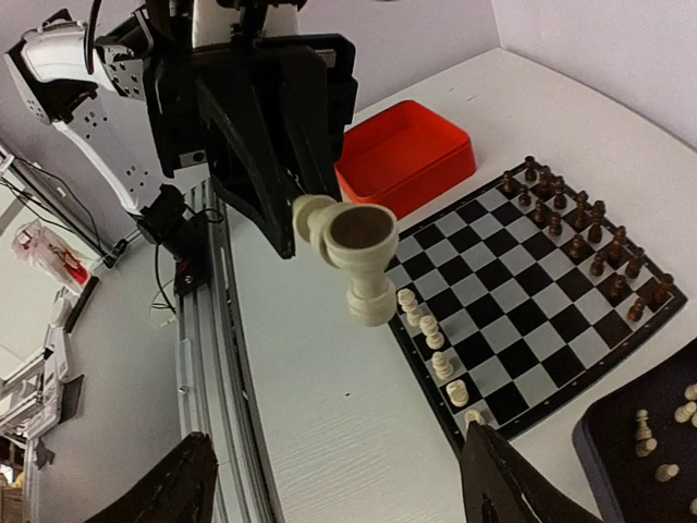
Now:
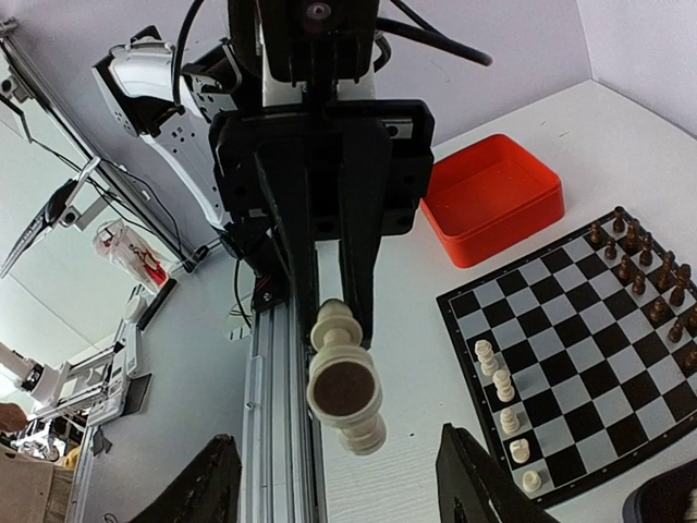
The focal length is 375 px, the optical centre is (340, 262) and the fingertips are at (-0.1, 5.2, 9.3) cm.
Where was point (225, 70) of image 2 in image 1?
[137, 38]
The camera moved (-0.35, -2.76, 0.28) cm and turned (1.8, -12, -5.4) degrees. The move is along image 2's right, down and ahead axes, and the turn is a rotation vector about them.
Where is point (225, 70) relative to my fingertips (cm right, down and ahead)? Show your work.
Match in image 1: (137, 38)
Lens distortion: too large to triangulate
Depth: about 24.0 cm
Right of the camera: about -8.4 cm
Down from the camera: about -14.0 cm
From the fingertips = (right, down, depth) - fingertips = (-8.4, -14.0, 24.0) - (-0.1, 5.2, 9.3) = (-8.3, -19.2, 14.7) cm
Would the fingertips close on that exact spot? no
